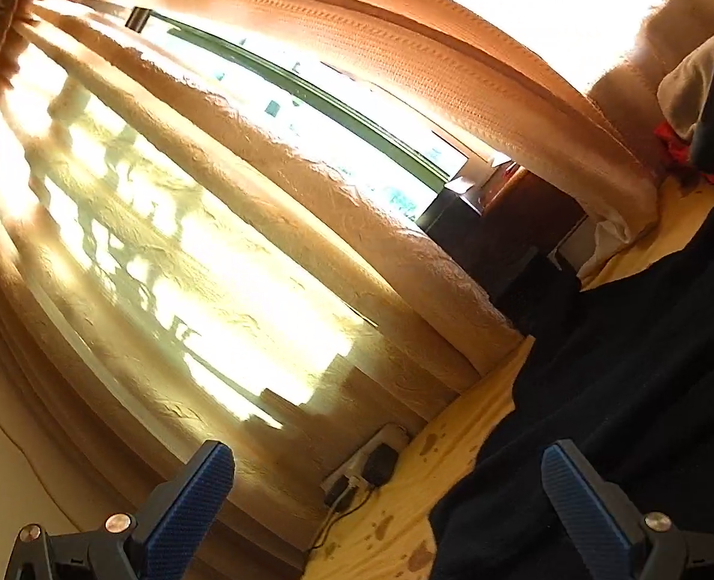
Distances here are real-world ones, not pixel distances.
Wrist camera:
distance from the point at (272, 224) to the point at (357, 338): 20.8 cm
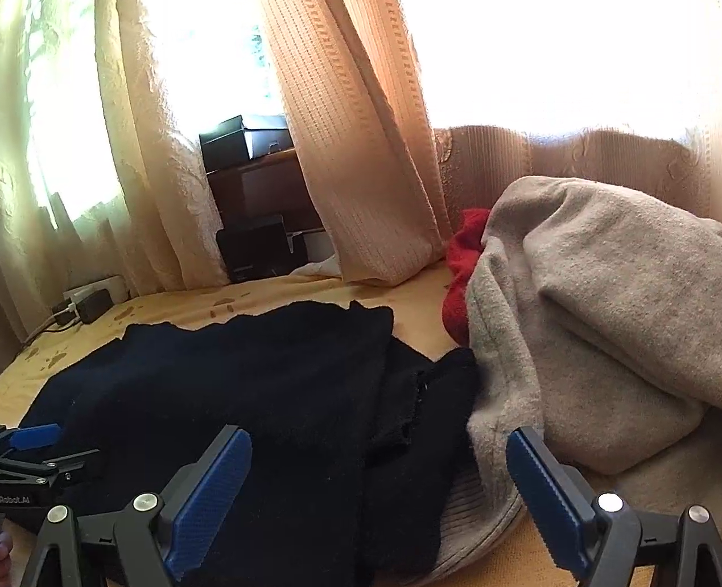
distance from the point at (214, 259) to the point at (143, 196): 14.4 cm
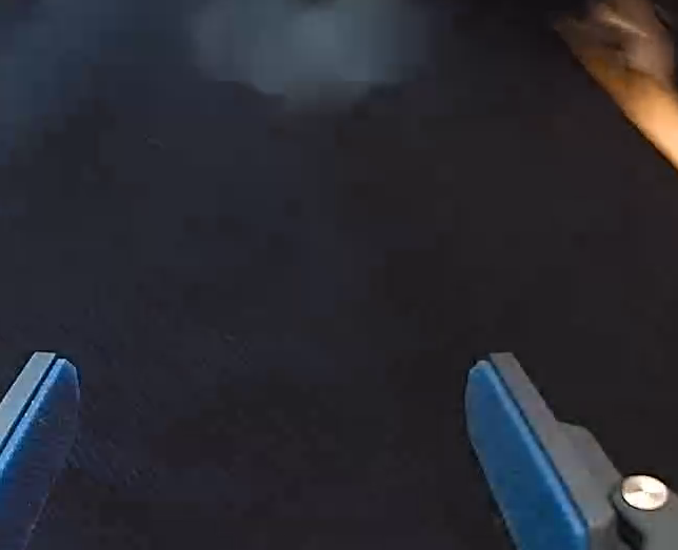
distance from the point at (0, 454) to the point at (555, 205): 20.3 cm
